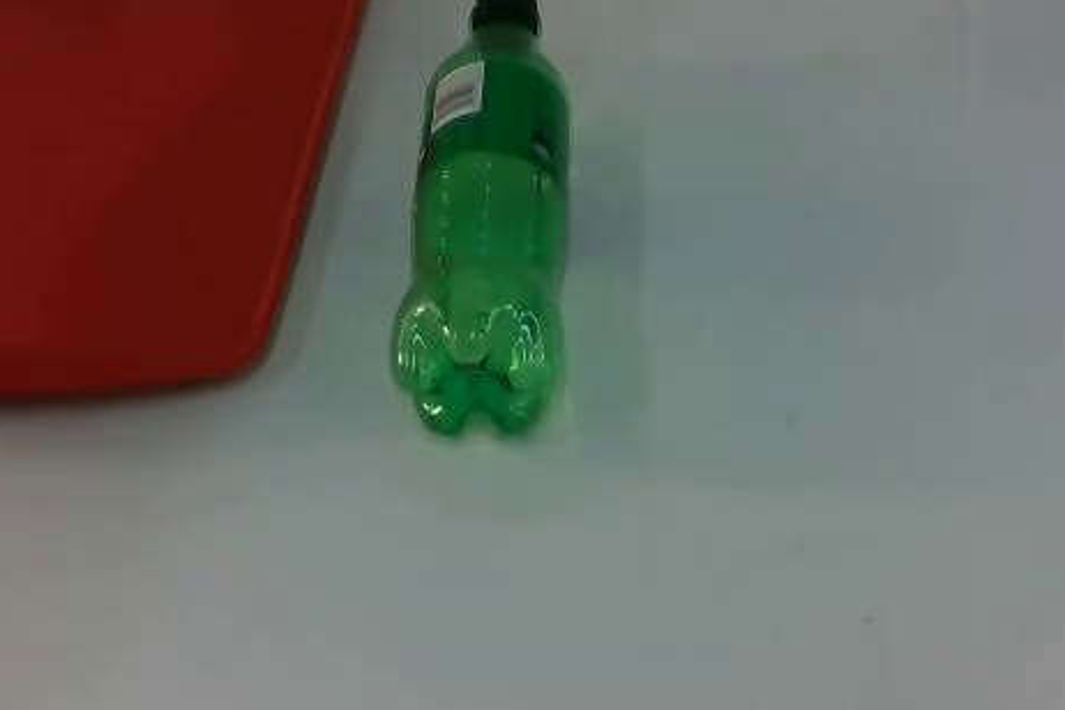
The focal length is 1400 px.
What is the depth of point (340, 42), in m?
0.657
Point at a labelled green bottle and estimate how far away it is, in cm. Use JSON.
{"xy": [476, 335], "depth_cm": 48.0}
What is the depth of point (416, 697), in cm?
44.2
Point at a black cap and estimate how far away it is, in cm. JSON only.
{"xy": [505, 5], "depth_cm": 61.3}
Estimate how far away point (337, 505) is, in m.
0.494
